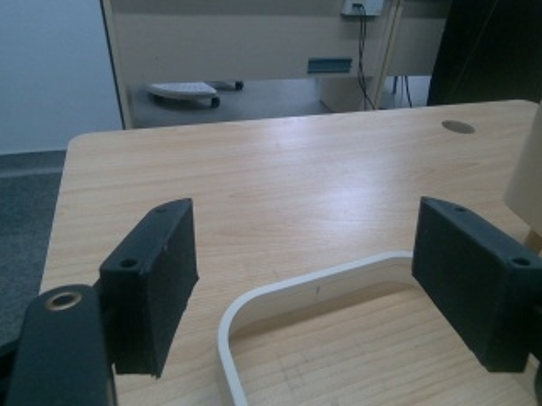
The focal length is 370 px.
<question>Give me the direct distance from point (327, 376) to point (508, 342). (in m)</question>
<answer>~0.172m</answer>
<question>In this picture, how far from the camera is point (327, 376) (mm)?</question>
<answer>224mm.</answer>
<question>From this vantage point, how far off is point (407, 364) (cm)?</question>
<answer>Estimated at 23.4cm.</answer>
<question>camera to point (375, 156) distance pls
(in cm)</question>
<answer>Approximately 46.8cm.</answer>
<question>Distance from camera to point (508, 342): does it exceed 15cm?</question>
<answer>no</answer>
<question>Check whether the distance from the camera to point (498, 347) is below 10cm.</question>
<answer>yes</answer>
